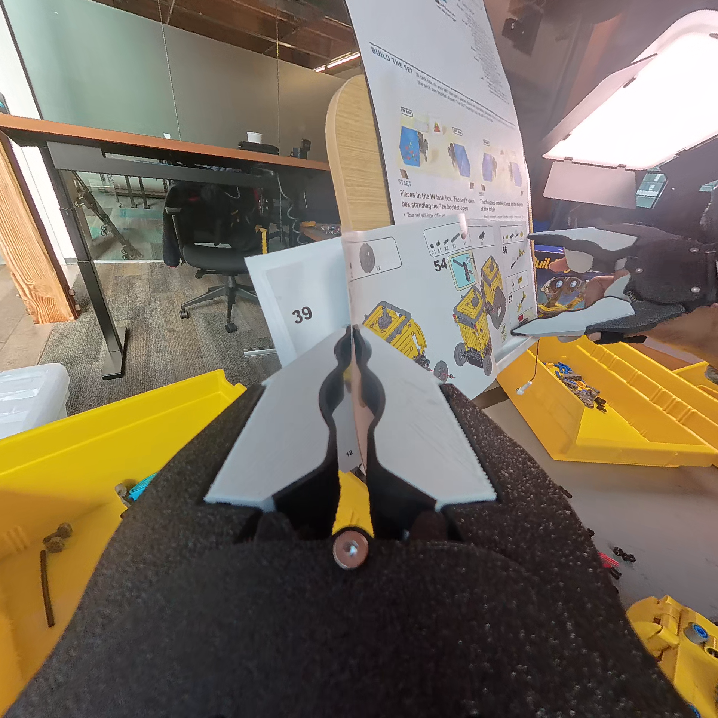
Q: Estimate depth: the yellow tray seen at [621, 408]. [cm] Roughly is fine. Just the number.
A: 52
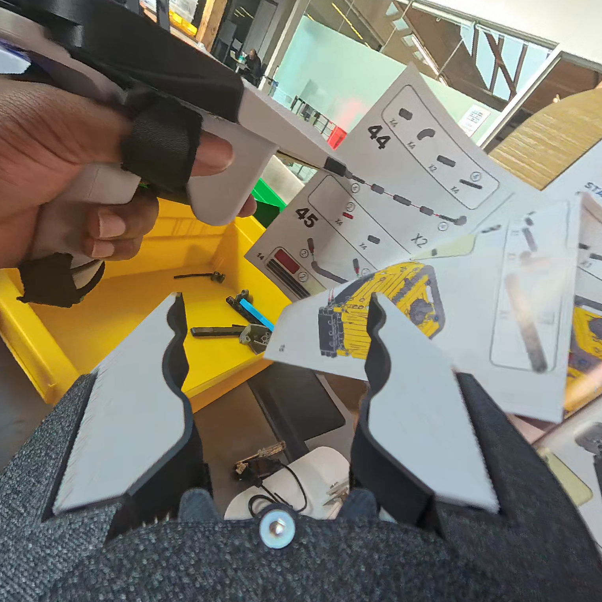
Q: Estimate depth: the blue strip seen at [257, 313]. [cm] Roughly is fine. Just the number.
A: 43
